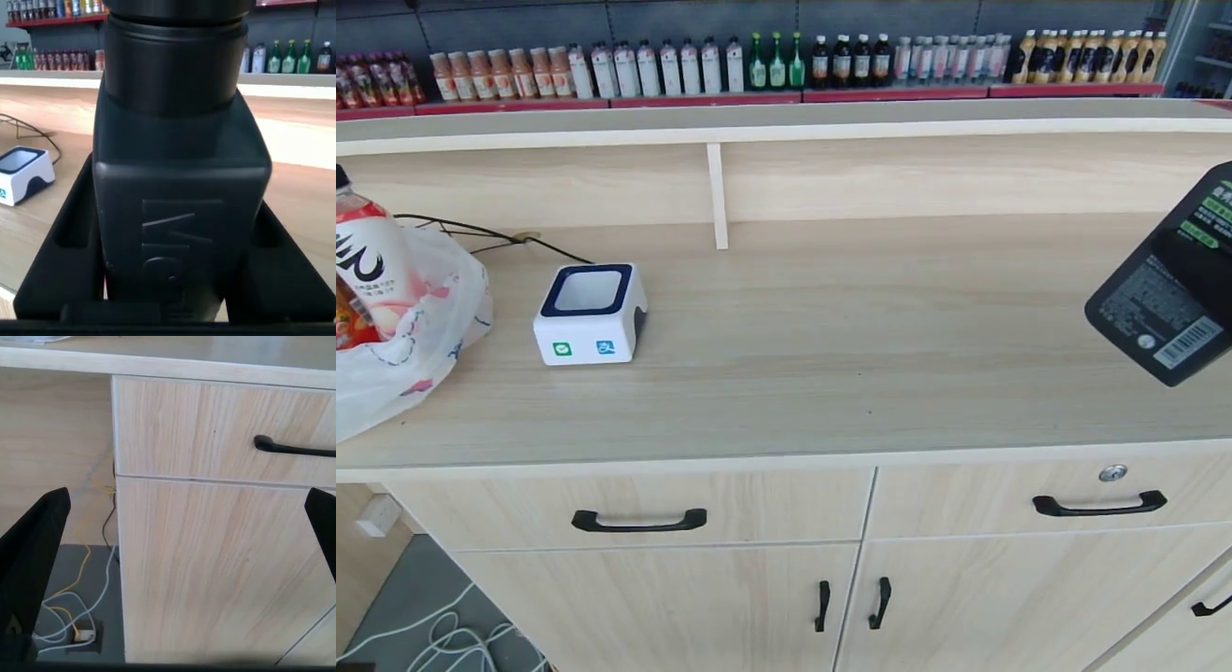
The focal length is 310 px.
Relative to the camera, is the point at [71, 128] nearer than the point at [218, 204]?
Nope
From where this photo was taken, how far away is the black bottle at [179, 177]?
Roughly 6.0 centimeters
quick q: the point at [215, 237] farther from cam than the point at [30, 74]?
Nope
Is the point at [319, 300] less than 20 centimeters out from the lens?
Yep
What depth would a depth sensor at the camera report for the point at [323, 26]?
Roughly 165.3 centimeters
depth of the point at [322, 45]
Roughly 167.5 centimeters
